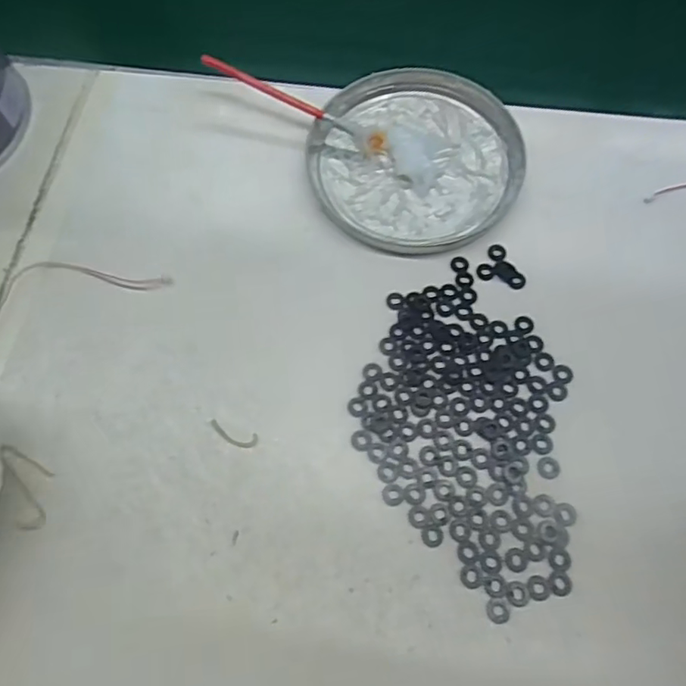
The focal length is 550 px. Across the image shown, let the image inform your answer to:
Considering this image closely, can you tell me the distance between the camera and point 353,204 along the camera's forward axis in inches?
13.28

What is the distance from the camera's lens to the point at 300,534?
0.871 feet

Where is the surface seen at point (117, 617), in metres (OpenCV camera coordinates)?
(-0.104, 0.126, 0.255)

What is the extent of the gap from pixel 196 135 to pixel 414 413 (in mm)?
223

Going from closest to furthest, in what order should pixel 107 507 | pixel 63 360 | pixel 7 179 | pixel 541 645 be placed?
pixel 541 645
pixel 107 507
pixel 63 360
pixel 7 179

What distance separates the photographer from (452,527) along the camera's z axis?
0.27 meters

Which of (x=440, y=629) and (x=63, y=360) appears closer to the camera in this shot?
(x=440, y=629)

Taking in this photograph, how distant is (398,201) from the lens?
0.34 metres

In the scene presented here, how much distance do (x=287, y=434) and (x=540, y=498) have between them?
0.422 ft

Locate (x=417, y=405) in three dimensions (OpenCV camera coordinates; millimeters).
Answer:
(39, 32, 288)

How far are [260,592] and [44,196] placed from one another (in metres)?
0.27

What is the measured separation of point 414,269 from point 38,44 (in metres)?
0.83

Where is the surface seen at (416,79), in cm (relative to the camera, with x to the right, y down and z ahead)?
(4.8, -17.3, 36.3)

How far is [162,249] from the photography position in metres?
0.33

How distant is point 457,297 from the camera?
1.017ft

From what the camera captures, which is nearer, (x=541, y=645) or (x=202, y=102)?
(x=541, y=645)

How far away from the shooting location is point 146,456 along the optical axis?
0.28m

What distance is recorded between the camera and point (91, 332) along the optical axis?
1.013 ft

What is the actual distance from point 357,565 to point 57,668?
5.51 inches

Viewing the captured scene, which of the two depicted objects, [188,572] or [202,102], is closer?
[188,572]

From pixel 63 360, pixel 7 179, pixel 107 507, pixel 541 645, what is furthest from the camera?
pixel 7 179

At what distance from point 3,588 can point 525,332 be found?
0.943 ft

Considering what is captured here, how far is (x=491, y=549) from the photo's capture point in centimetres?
26.1
